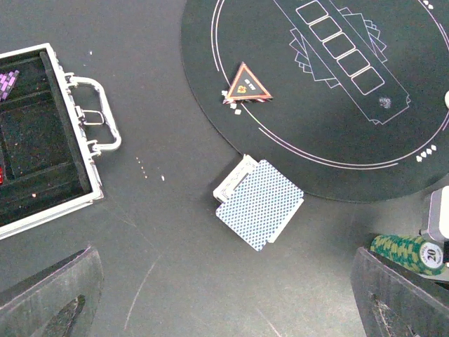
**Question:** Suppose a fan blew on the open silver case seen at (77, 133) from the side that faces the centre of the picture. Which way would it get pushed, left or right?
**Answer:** left

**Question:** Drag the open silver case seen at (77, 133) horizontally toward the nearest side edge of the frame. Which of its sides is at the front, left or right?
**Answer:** left

